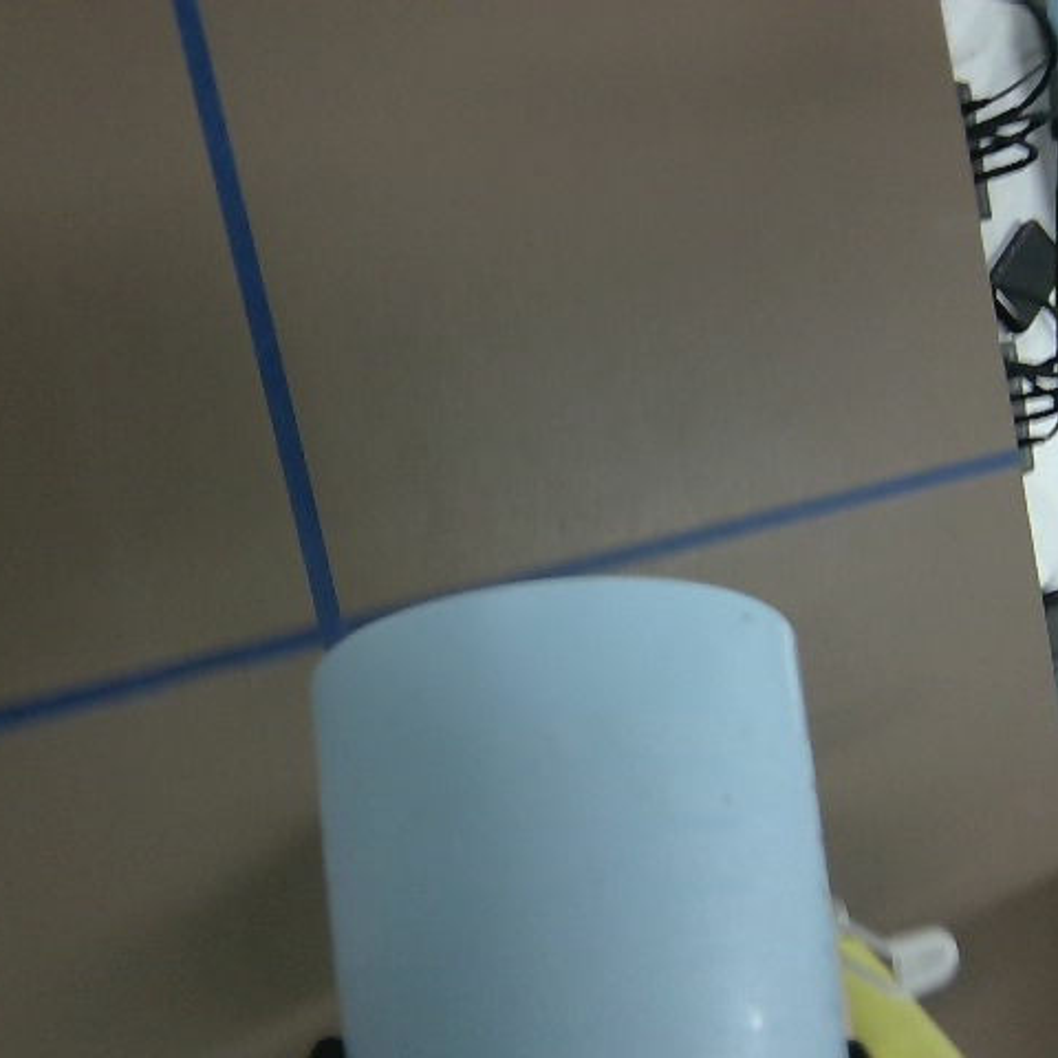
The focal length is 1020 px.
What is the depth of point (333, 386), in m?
0.43
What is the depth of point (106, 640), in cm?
39.6
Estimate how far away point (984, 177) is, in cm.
64.6
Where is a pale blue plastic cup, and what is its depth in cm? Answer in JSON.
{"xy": [574, 827], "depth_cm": 11.9}
